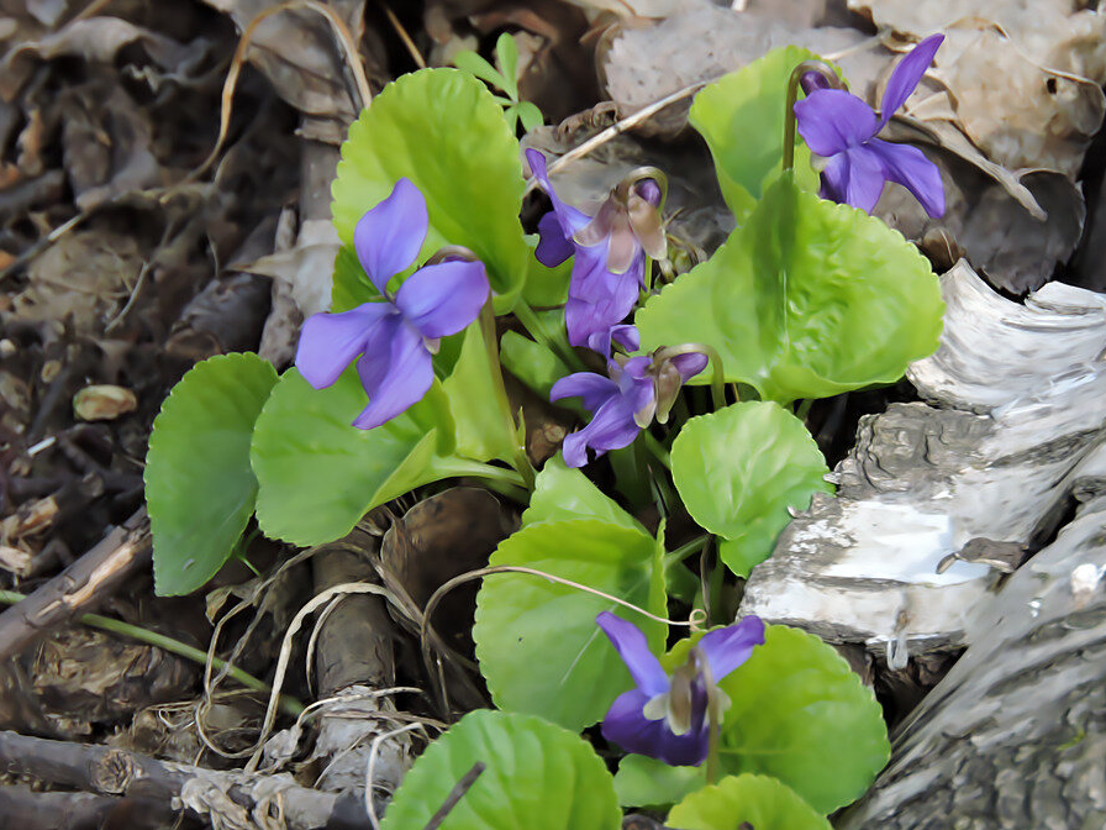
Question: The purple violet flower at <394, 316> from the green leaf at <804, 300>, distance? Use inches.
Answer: The real-world distance between the purple violet flower at <394, 316> and the green leaf at <804, 300> is approximately 1.6in.

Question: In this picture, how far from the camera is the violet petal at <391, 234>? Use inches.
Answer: From the lens, the violet petal at <391, 234> is about 4.6in away.

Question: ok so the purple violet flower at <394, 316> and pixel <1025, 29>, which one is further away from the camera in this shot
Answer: Between the purple violet flower at <394, 316> and pixel <1025, 29>, the object deeper in the scene is pixel <1025, 29>.

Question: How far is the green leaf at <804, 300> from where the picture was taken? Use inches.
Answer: The distance from the camera to the green leaf at <804, 300> is 5.4in.

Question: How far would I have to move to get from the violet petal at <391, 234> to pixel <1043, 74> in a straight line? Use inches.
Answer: A string stretched from the violet petal at <391, 234> to pixel <1043, 74> would measure 3.6in.

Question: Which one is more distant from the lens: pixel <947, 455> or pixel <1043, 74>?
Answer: Of pixel <947, 455> and pixel <1043, 74>, the more distant from the viewpoint is pixel <1043, 74>.

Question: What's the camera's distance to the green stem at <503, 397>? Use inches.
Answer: The range from the camera to the green stem at <503, 397> is 5.4in.

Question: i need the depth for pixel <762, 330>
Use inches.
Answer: The depth of pixel <762, 330> is 5.5in.

